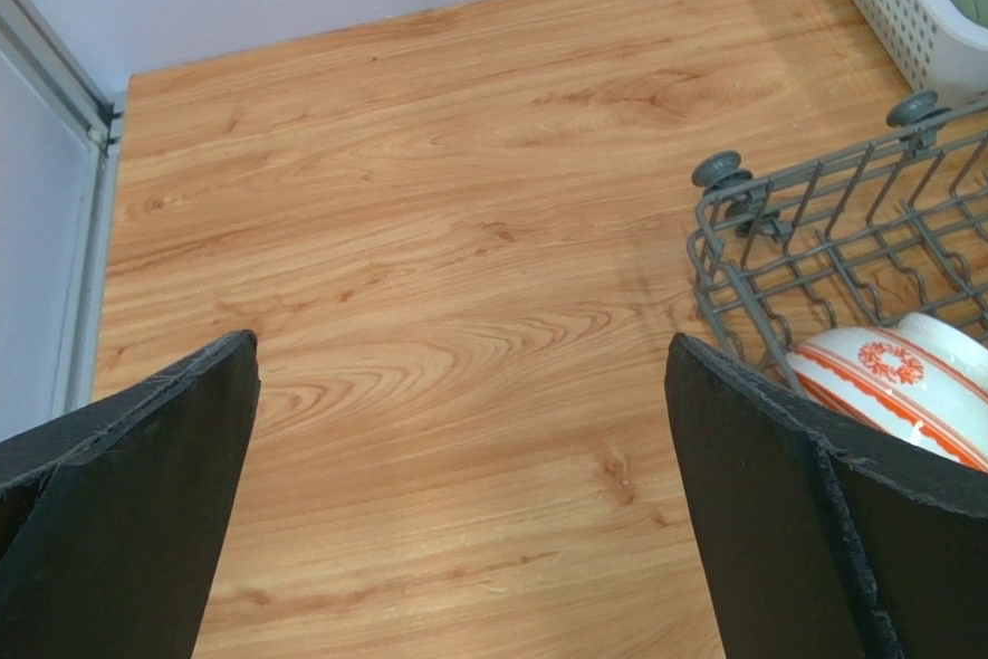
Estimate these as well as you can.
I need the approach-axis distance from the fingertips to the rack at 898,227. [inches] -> Approx. 9.3 in
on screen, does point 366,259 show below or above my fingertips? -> Above
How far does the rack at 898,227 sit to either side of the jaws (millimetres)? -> Right by 278 mm
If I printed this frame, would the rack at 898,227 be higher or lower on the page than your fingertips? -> Higher
